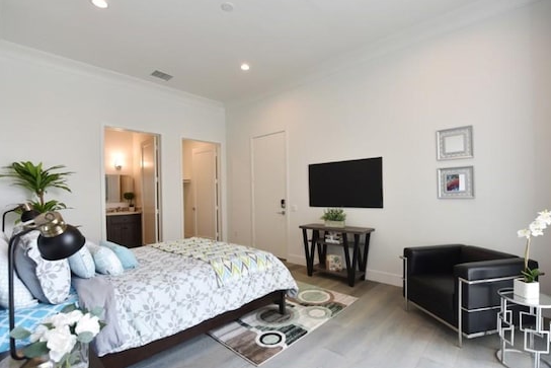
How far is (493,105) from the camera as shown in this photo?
283 cm

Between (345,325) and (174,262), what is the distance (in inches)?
65.8

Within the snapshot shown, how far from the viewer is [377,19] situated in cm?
316

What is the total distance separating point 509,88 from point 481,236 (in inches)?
60.8

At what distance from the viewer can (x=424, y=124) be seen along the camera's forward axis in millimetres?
3308

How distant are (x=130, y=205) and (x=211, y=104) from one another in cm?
280

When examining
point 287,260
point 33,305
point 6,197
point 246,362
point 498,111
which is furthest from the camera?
point 287,260

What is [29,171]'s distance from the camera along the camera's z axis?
11.7 ft

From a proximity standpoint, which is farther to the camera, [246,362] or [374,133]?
[374,133]

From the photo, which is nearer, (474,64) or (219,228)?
(474,64)

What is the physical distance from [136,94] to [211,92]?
4.07 feet

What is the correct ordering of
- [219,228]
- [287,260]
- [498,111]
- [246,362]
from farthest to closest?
[219,228], [287,260], [498,111], [246,362]

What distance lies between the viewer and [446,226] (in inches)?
123

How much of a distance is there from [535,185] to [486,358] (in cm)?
172

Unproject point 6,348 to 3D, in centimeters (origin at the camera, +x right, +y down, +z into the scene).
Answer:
(-127, 78, 136)

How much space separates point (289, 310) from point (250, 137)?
11.5ft

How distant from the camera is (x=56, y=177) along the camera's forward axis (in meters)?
3.74

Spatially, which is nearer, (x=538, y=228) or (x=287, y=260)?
(x=538, y=228)

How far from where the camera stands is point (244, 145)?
5.63 meters

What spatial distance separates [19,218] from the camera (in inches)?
141

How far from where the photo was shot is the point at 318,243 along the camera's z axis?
420 cm

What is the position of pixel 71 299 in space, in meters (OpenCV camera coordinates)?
(-1.24, 0.71, 1.75)

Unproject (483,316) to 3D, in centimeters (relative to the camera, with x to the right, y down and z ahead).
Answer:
(164, 104, 207)
